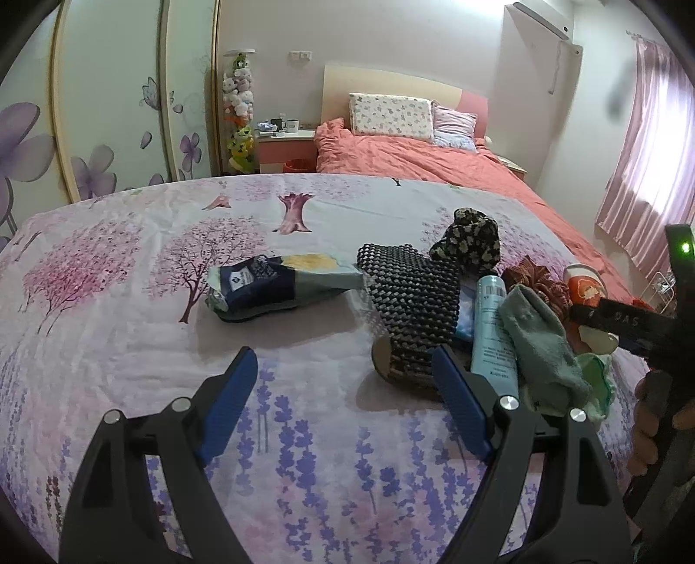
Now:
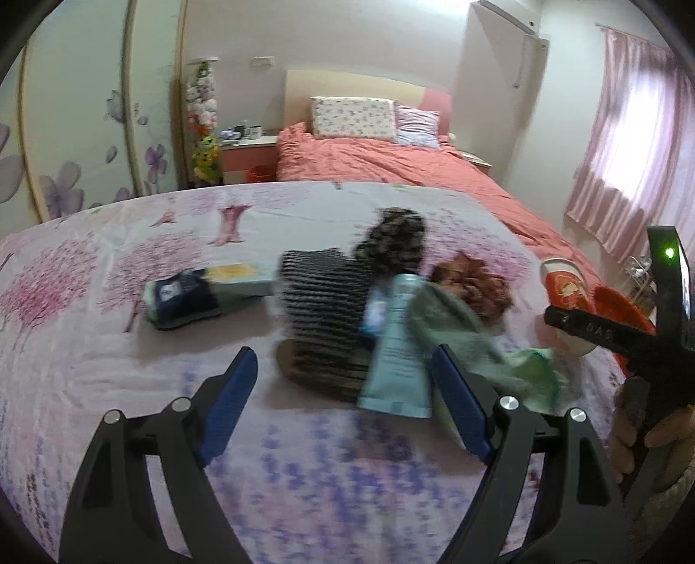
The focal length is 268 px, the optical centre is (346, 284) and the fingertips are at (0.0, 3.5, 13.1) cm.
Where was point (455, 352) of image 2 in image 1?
[544, 352]
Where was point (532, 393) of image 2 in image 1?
[591, 397]
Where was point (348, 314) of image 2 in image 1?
[440, 313]
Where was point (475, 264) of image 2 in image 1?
[540, 270]
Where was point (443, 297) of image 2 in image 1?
[532, 300]
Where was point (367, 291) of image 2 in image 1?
[456, 290]
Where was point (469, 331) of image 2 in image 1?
[554, 333]
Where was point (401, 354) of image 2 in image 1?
[497, 354]
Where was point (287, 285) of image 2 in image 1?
[372, 280]
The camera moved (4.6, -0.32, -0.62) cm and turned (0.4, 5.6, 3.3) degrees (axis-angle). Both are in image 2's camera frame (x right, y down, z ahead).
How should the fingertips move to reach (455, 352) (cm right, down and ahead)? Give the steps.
Same point in image 1: (544, 352)
Lens distortion: too large to triangulate
Estimated depth ≈ 14.0 cm
Right of the camera ≈ 6.2 cm
Down from the camera ≈ 3.9 cm
From the fingertips = (right, down, depth) − fingertips = (6.2, 3.9, 14.0) − (0.0, 3.5, 13.1) = (6.2, 0.4, 0.9) cm
Between the fingers? no
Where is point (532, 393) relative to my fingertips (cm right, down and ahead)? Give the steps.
Same point in image 1: (591, 397)
Lens distortion: too large to triangulate
Estimated depth ≈ 15.9 cm
Right of the camera ≈ 14.6 cm
Down from the camera ≈ 8.6 cm
From the fingertips = (right, down, depth) − fingertips = (14.6, 8.6, 15.9) − (0.0, 3.5, 13.1) = (14.6, 5.1, 2.8) cm
Between the fingers? no
